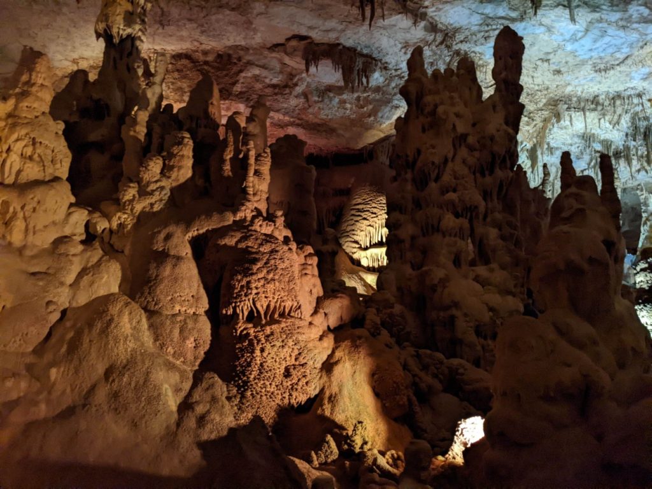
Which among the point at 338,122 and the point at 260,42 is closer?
the point at 260,42

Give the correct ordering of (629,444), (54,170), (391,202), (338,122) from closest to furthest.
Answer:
(629,444)
(54,170)
(391,202)
(338,122)

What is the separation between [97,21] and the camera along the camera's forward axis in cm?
1003

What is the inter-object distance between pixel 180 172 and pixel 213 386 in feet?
9.78

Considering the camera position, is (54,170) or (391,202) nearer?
(54,170)

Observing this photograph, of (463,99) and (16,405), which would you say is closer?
(16,405)

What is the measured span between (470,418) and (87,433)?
15.5 ft

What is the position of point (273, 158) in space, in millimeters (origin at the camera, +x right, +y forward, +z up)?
(-1116, 12273, 1820)

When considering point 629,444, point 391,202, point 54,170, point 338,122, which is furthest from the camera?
point 338,122

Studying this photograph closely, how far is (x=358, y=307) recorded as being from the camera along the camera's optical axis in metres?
8.45

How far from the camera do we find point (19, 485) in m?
4.35

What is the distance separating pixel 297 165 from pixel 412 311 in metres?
3.94

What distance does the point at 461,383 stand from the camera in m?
8.46

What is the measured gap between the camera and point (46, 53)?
12672mm

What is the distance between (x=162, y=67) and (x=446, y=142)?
5.70 meters

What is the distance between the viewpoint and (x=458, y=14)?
12336mm

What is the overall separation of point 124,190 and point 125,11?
4.79m

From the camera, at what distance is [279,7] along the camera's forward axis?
11523 mm

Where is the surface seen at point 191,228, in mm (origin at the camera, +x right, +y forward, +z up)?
(-1625, 6969, 188)

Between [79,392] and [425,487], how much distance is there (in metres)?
3.63

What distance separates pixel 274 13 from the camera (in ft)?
38.4

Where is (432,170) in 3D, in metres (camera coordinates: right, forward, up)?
(2.17, 11.73, 1.51)

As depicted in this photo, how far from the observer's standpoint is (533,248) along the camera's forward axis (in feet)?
45.2
